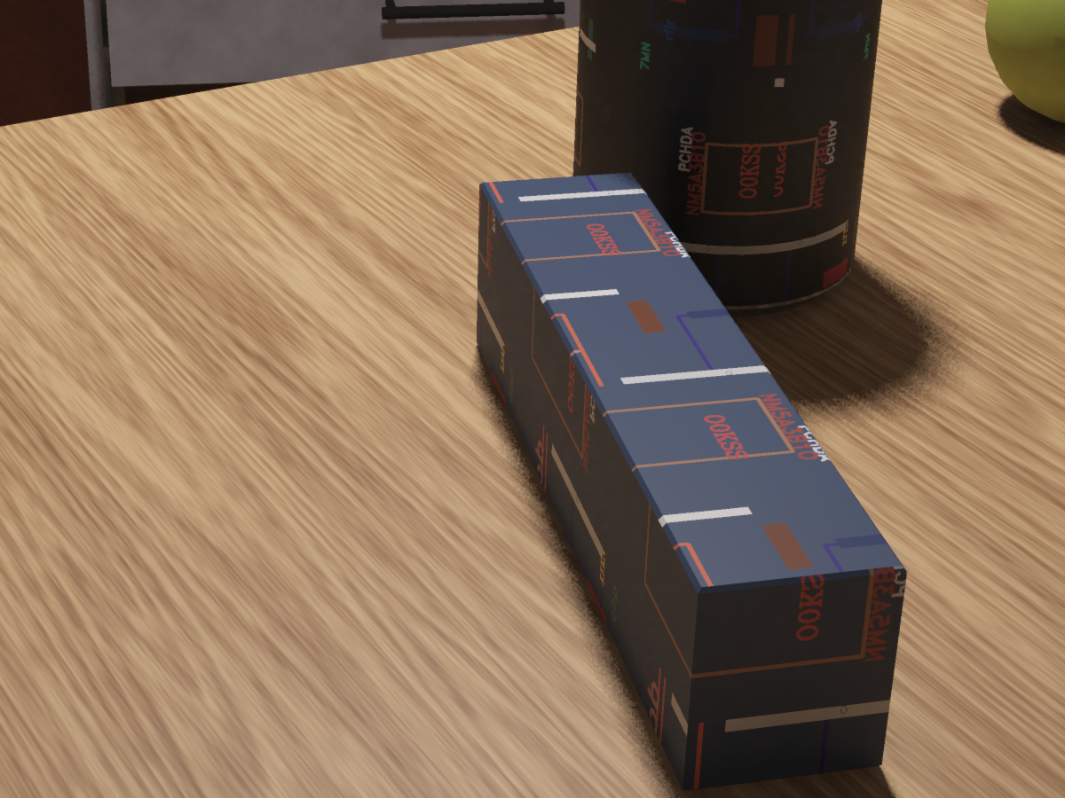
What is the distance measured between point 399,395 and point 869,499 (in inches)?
4.38

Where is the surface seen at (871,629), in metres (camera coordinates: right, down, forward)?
(0.058, 0.040, 0.380)

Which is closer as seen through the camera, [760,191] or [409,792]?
[409,792]

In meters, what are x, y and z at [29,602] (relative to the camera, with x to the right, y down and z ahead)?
(-0.098, 0.040, 0.434)

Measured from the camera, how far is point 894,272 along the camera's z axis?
578 millimetres

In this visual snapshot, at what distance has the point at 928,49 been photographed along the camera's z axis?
0.731 metres

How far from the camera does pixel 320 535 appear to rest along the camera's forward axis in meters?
0.458

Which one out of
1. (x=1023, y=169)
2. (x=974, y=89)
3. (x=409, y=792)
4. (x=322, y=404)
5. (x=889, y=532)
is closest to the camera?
(x=409, y=792)

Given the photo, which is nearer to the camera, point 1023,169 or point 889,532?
point 889,532

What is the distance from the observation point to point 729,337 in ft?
1.471

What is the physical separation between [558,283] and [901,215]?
174 mm

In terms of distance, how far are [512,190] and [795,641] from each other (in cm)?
16.8

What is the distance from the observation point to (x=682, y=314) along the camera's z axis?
0.457 metres

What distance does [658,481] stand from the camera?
1.305 ft

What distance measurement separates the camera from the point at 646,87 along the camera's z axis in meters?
0.526

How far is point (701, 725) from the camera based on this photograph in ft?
1.251

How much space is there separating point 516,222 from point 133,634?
13.2 centimetres
